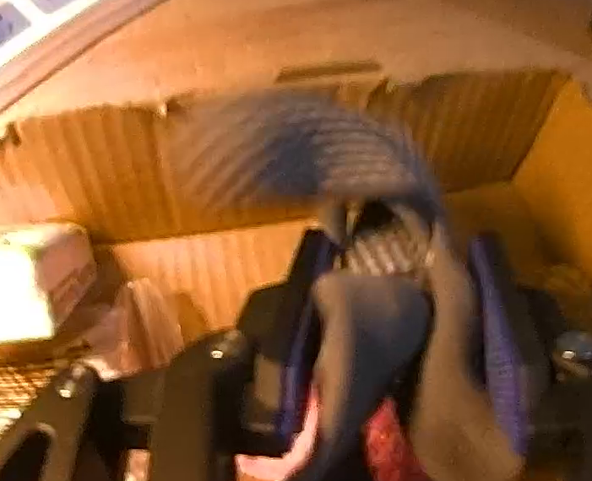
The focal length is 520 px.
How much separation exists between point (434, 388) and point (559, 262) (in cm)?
13.9

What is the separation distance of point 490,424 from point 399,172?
59 mm

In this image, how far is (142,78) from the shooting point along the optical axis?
0.786ft

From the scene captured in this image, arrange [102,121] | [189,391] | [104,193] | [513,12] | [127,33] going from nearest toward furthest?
[189,391]
[102,121]
[104,193]
[127,33]
[513,12]

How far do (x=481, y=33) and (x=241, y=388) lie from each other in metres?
0.267

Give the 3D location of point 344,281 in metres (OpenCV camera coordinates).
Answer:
(0.009, 0.008, 0.099)

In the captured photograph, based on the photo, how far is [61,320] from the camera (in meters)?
0.128

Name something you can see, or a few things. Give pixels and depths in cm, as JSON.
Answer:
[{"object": "dark grey sock", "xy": [350, 418], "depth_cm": 8.1}]

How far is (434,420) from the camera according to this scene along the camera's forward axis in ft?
0.288

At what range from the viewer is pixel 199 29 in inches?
10.22

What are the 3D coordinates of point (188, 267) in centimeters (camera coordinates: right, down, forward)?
(-4.0, 1.1, 19.1)

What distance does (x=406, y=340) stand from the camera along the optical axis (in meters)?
0.094

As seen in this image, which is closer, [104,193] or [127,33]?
[104,193]

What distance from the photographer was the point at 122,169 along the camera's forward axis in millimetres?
159

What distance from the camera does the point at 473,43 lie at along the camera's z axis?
0.879ft

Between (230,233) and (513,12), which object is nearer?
(230,233)

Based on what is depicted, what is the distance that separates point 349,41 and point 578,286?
17.4 centimetres

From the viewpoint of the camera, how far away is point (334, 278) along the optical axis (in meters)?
0.099
